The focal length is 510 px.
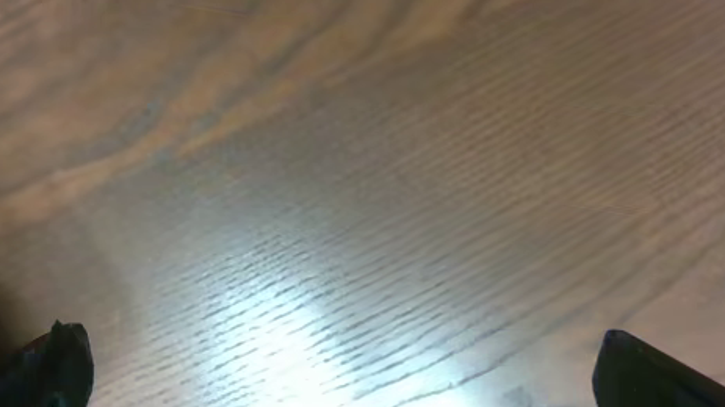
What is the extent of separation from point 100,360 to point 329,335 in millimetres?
116

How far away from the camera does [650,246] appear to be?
25.5cm

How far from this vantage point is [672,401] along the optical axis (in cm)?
7.6

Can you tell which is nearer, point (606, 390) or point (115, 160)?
point (606, 390)

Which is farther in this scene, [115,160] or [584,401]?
[584,401]

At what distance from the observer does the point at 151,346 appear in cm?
25.2

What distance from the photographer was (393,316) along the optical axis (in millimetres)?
256

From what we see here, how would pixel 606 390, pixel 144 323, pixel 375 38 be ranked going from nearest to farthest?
pixel 606 390
pixel 375 38
pixel 144 323

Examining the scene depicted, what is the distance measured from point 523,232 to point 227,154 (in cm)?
14.6

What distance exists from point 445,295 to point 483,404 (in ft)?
0.22

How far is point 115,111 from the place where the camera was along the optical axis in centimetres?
22.3

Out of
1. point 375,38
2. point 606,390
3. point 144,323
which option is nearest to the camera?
point 606,390

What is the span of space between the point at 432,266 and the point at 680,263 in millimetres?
124

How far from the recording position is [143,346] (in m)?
0.25

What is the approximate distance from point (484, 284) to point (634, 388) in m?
0.17

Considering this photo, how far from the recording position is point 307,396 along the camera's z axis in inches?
10.38

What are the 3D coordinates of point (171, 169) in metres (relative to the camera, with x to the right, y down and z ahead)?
(-0.089, -0.016, 0.231)

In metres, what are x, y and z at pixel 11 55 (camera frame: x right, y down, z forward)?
(-0.155, -0.065, 0.215)

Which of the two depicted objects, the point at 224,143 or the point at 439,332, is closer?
the point at 224,143

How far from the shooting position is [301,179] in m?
0.24

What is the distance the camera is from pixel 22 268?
0.782ft

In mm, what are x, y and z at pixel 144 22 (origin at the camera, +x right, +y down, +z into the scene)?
(-95, -79, 215)

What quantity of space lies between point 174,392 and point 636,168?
25.3 centimetres
